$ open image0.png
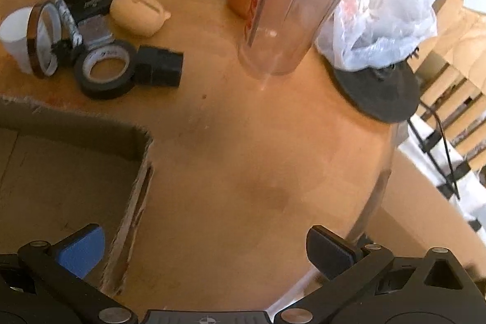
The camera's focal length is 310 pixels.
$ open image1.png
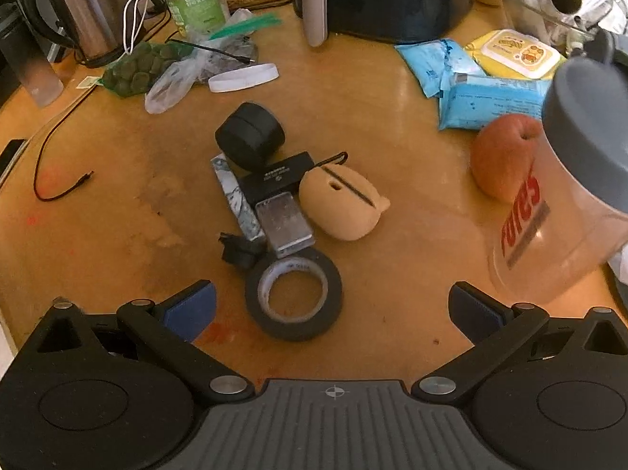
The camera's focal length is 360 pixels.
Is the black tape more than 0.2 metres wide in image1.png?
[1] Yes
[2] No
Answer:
[2]
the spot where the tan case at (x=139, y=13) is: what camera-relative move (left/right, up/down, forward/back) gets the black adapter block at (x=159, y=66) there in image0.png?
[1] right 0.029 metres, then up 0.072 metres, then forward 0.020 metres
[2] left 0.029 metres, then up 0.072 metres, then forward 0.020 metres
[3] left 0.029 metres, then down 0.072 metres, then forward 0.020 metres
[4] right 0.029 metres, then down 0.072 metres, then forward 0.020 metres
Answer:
[2]
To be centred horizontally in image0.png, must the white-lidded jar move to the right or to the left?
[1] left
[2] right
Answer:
[2]
